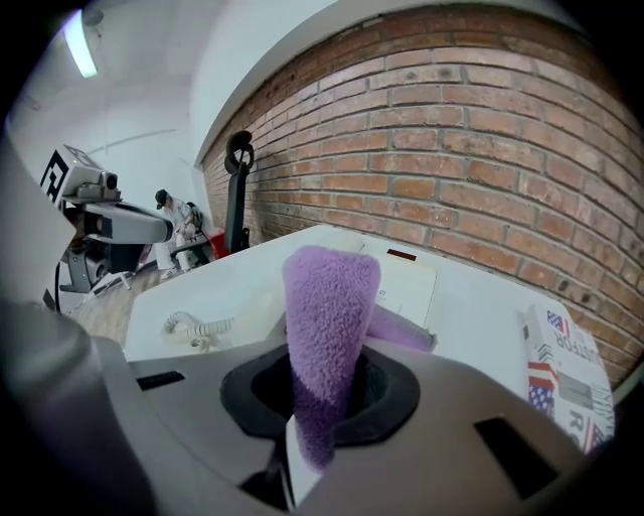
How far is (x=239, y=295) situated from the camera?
0.235 meters

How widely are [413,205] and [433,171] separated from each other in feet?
0.311

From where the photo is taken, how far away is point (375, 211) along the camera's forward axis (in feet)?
1.376

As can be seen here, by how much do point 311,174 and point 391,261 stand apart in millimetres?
483

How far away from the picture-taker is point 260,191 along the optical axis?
0.829 meters

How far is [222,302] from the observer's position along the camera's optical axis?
8.55 inches

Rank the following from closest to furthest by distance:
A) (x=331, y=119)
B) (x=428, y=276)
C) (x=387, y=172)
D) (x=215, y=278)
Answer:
1. (x=428, y=276)
2. (x=215, y=278)
3. (x=387, y=172)
4. (x=331, y=119)

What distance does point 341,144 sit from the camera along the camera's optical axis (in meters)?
0.406

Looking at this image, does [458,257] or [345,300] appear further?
[458,257]

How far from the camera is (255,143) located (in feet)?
2.319

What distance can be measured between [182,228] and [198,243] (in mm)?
1353

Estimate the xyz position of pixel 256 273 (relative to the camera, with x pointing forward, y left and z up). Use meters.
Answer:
(0.293, 0.135, -0.035)

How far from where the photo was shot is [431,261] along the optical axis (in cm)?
31.6

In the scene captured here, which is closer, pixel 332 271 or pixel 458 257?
pixel 332 271

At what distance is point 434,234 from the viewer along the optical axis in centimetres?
33.2

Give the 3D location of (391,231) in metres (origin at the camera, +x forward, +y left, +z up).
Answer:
(0.408, -0.196, 0.071)

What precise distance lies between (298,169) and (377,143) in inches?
13.30
